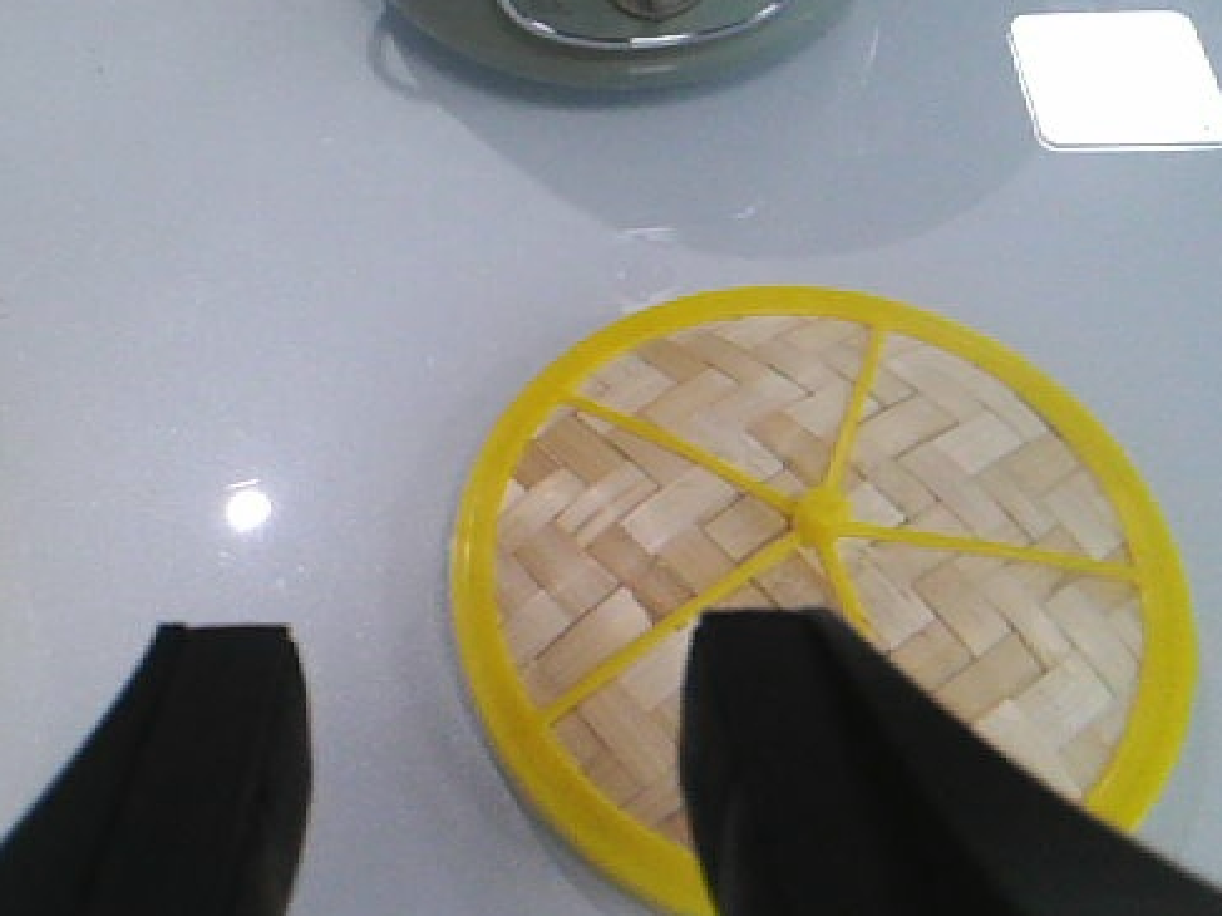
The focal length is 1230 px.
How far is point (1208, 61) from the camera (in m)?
0.525
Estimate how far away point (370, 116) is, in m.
0.537
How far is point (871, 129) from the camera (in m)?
0.515
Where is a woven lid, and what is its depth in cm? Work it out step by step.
Pixel: (746, 445)
Opposite edges: (464, 668), (1150, 502)
Span in the image = sqrt((1150 - 464)^2 + (668 - 502)^2) = 706 px
Real span: about 21.8 cm
Distance = focal length * real span / span in the image = 1230 * 21.8 / 706 = 38.0 cm
